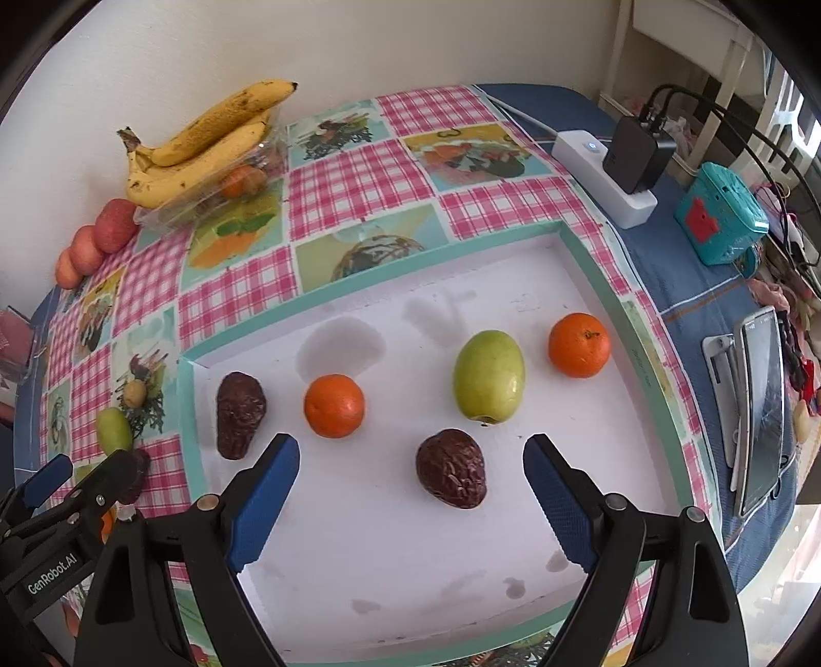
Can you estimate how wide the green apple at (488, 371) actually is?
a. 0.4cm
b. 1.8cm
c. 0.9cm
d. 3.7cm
d
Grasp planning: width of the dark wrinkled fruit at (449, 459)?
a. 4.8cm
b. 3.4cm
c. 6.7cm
b
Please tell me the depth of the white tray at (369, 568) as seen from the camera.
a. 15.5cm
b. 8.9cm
a
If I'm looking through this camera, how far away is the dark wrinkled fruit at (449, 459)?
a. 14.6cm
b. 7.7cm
a
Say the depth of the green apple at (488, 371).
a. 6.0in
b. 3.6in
a
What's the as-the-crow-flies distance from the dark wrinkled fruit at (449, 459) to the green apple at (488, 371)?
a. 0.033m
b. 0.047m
b
